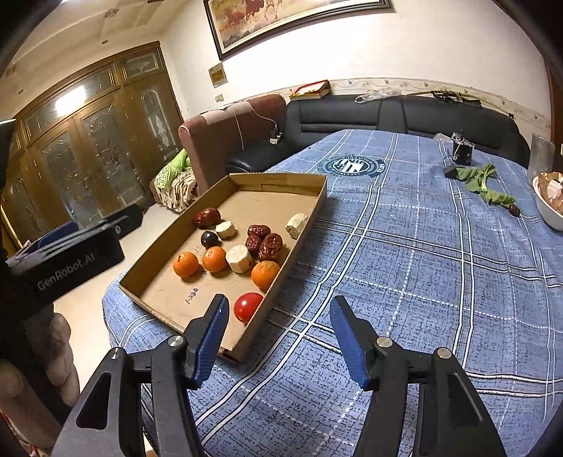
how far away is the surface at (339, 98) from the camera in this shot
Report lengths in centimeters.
Its depth is about 126.4 cm.
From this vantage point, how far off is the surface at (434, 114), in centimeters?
It's about 84.9 cm away.
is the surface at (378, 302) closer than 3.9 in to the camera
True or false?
false
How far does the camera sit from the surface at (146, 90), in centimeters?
About 220.4 cm.
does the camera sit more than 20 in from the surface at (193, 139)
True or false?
true
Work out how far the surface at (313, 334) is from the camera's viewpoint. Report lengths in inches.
The depth is 7.2 in.
